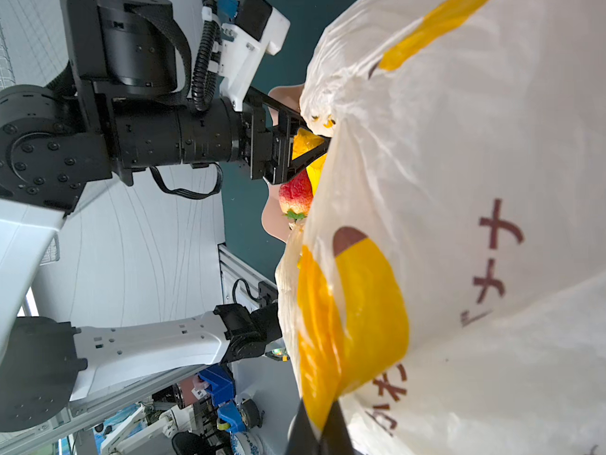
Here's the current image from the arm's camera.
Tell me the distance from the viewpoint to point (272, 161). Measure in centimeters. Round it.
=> 31 centimeters
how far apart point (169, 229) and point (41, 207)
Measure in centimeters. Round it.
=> 55 centimeters
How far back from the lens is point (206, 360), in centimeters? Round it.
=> 46 centimeters
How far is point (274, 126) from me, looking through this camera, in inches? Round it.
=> 12 inches
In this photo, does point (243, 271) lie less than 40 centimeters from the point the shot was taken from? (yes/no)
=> no
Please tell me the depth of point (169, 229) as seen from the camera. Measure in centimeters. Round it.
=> 78 centimeters
